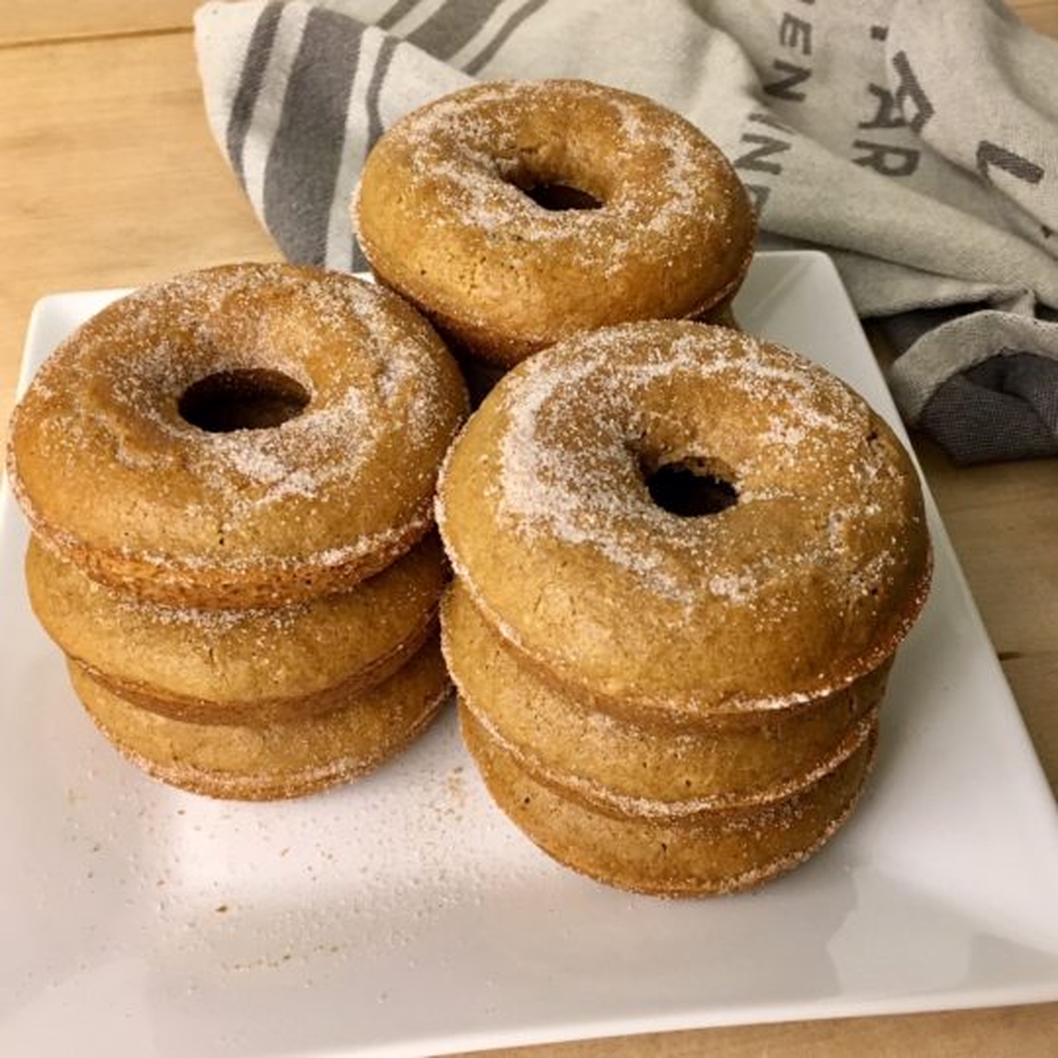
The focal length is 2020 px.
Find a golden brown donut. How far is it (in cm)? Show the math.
Location: (645, 541)
Edge pixels: (445, 471), (927, 573)
Size in pixels = √((927 − 445)² + (573 − 471)²) = 493 px
True size ≈ 8.4 cm
Distance = focal length × true size ÷ size in pixels = 2020 × 8.4 ÷ 493 = 34.4 cm
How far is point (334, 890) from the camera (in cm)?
37.3
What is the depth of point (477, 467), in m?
0.353
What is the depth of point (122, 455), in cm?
35.6
